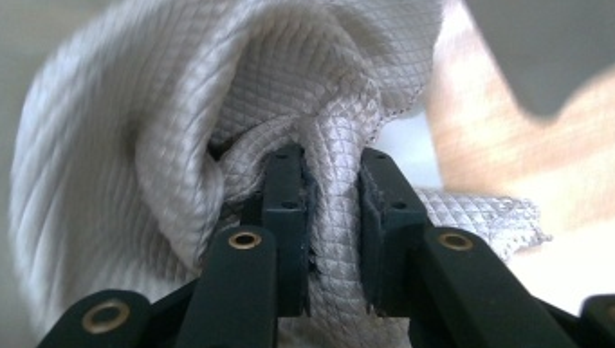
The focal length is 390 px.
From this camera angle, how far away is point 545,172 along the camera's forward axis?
0.117 metres

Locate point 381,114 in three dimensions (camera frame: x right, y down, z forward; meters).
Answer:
(0.018, -0.015, 0.098)

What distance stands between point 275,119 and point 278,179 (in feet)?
0.060

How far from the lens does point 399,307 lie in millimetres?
81

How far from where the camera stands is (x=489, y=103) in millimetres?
120

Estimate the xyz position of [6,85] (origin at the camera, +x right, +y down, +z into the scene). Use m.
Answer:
(-0.101, -0.030, 0.124)

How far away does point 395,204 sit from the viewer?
0.263 feet

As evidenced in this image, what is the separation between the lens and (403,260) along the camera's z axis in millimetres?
79

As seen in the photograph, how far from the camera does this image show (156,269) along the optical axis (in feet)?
0.310

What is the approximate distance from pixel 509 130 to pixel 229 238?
0.091 m

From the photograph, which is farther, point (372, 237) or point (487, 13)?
point (487, 13)

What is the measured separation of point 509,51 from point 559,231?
56 millimetres

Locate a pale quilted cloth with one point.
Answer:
[177,94]

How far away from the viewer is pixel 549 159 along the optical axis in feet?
0.384

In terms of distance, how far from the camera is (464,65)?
12.2 centimetres

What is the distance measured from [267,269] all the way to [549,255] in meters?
0.084

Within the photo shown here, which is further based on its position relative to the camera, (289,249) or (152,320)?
(289,249)

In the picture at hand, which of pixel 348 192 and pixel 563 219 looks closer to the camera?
pixel 348 192
